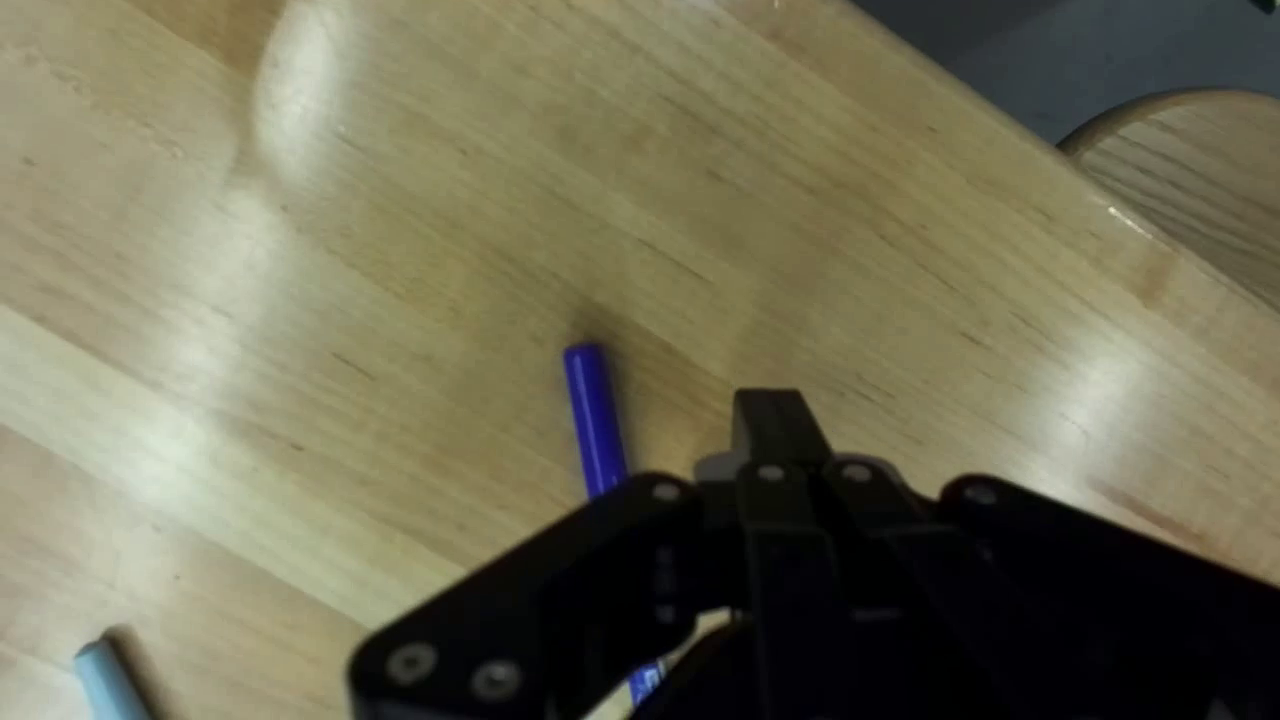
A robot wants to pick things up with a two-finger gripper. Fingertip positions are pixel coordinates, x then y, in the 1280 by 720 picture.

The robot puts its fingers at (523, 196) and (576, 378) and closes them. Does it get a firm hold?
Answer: No

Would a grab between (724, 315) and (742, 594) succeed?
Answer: No

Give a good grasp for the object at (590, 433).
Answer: [[530, 420], [657, 395]]

